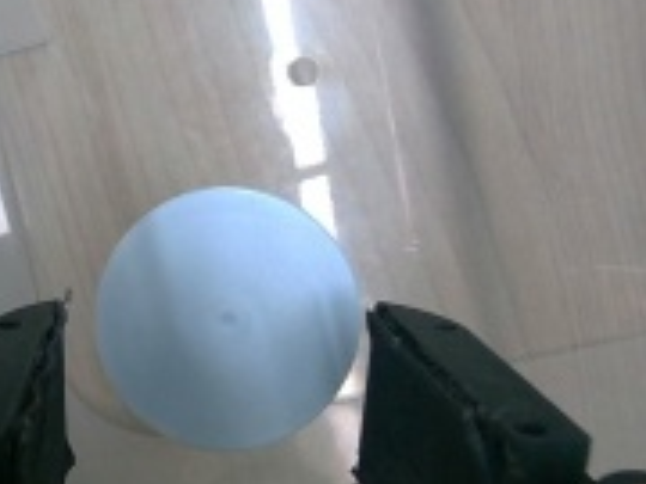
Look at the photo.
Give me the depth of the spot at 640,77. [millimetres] around 191 mm
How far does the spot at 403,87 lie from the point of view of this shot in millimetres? around 181 mm
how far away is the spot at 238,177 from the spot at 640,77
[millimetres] around 89 mm
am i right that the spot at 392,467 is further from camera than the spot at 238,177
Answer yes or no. no
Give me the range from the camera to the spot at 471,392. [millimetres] around 83 mm
